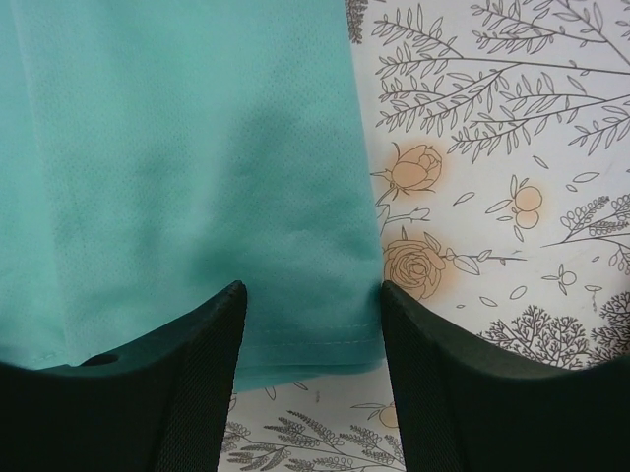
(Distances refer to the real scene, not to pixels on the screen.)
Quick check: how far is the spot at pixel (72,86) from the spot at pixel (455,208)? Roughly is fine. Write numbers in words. one hundred fifty millimetres
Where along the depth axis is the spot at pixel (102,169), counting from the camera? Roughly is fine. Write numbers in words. one hundred forty-five millimetres
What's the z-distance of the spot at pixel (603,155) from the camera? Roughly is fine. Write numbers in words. one hundred forty-one millimetres
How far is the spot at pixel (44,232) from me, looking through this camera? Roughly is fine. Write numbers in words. one hundred fifty-two millimetres
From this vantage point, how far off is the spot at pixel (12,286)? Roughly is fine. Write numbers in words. one hundred fifty-seven millimetres
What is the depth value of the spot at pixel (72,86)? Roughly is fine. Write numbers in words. one hundred forty millimetres
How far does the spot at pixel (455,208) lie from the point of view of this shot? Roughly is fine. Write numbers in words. one hundred forty-eight millimetres
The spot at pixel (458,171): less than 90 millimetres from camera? no
